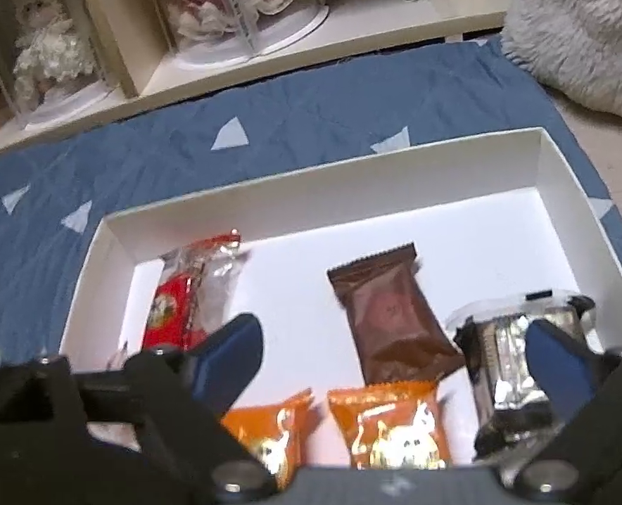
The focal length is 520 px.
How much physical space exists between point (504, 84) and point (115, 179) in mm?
361

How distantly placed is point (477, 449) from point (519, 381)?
0.04 m

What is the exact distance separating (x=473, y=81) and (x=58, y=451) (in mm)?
433

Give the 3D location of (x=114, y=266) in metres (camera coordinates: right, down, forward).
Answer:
(-0.146, 0.013, 0.367)

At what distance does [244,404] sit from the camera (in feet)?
0.95

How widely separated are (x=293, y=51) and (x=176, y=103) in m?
0.14

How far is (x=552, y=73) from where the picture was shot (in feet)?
1.25

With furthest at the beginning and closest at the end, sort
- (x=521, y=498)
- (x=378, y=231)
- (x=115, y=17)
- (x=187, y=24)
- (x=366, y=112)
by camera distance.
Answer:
1. (x=187, y=24)
2. (x=115, y=17)
3. (x=366, y=112)
4. (x=378, y=231)
5. (x=521, y=498)

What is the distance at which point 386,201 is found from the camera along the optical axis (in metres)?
0.35

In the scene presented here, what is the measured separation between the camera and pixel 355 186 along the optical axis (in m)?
0.34

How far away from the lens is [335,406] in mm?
250

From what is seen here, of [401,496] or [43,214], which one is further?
[43,214]

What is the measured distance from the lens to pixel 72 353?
0.989 feet

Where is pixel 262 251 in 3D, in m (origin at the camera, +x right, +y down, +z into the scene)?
(-0.034, -0.001, 0.364)

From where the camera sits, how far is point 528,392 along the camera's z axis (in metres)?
0.22

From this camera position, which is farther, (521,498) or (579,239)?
(579,239)

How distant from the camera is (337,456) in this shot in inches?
10.05

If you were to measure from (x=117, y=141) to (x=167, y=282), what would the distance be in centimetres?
24.0

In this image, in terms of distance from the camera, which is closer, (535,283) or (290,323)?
(535,283)

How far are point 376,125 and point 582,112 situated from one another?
0.18 m

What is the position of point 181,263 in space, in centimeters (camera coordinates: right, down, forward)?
(-8.5, 0.8, 33.4)

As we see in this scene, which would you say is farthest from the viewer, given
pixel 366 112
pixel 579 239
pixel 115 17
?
pixel 115 17

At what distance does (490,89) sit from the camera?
1.334 feet
